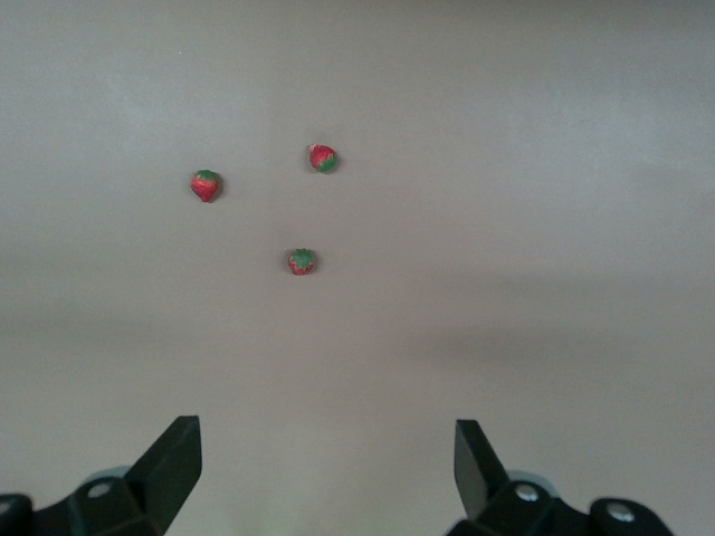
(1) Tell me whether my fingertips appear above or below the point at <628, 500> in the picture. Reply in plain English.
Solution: The fingertips appear above the point at <628, 500> in the picture.
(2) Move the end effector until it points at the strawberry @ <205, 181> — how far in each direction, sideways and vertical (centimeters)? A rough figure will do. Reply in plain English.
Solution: I'd say 17 centimeters left and 12 centimeters up.
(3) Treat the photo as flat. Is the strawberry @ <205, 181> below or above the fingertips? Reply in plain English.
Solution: In the photo, the strawberry @ <205, 181> is above the fingertips.
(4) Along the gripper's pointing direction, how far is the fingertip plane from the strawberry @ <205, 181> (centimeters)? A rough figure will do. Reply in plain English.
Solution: About 37 centimeters.
